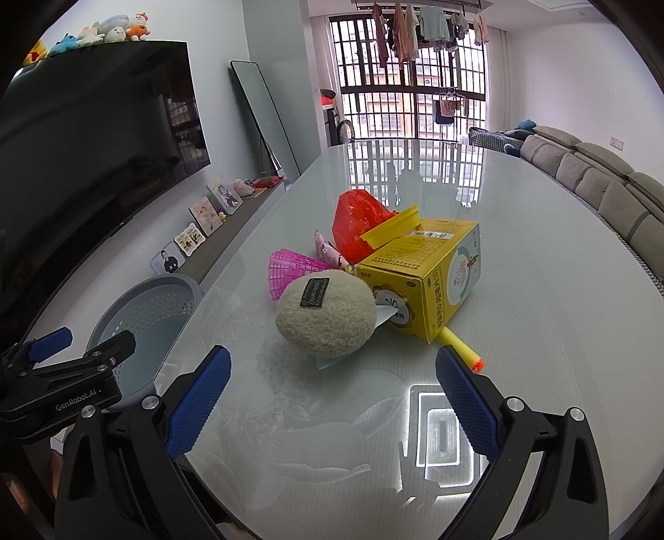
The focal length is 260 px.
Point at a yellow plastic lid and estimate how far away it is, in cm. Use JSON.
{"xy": [391, 226], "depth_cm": 23.5}
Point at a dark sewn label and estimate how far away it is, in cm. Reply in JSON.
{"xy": [315, 293], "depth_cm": 17.7}
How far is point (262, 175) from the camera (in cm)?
205.8
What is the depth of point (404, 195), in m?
0.48
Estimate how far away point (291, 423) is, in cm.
17.6
